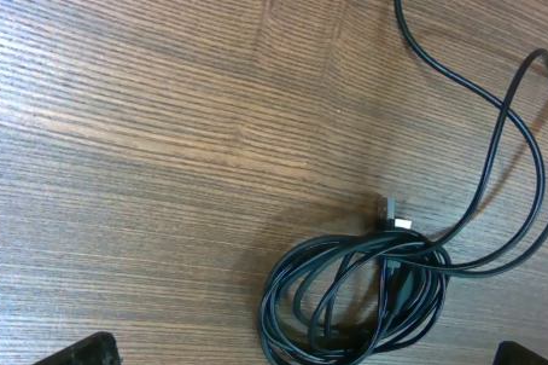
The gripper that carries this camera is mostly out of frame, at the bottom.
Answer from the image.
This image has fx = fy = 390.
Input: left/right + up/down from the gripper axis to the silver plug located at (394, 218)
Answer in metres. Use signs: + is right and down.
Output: (0.050, 0.030)
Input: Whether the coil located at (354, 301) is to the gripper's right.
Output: yep
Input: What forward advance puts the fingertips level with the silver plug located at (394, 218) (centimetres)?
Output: 13.9
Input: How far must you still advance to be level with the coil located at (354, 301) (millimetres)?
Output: 123
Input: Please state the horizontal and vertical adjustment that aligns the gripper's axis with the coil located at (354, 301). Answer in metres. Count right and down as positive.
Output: (0.027, 0.079)
